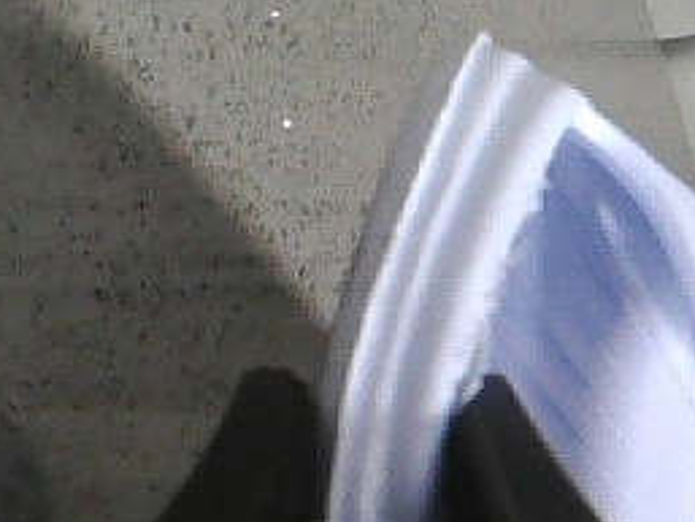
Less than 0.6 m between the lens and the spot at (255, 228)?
yes
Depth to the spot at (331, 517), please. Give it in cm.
roughly 9.9 cm
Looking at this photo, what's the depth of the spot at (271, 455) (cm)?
roughly 9.8 cm
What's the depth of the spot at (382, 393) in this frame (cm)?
roughly 10.1 cm
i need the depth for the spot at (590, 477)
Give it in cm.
roughly 13.8 cm
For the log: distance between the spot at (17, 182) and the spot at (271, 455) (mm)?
roughly 148 mm
